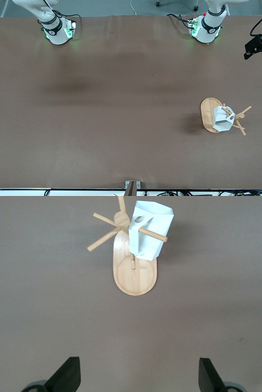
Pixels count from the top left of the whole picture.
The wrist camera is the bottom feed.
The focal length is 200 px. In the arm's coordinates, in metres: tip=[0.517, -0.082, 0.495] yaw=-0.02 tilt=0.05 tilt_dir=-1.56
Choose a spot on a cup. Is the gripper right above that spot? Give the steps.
Cup: pixel (148, 247)
Where the gripper would land: (148, 291)
Offset right in the image ~ 0.006 m
Offset up in the image ~ 0.121 m
Image right, in the arm's axes = (cos(yaw), sin(yaw)) = (cos(-0.02), sin(-0.02)) = (1.000, -0.020)
Image up, in the arm's axes = (-sin(yaw), cos(yaw)) = (0.020, 1.000)
Move = offset right * image right + offset up * image up = 0.006 * (1.000, -0.020) + 0.121 * (0.020, 1.000) = (0.008, 0.121) m
New position = tip + move = (0.517, -0.082) + (0.008, 0.121) = (0.525, 0.039) m
Distance to move = sqrt(0.008**2 + 0.121**2) = 0.121 m
Lined up (within 0.02 m)? 0.121 >= 0.02, so no
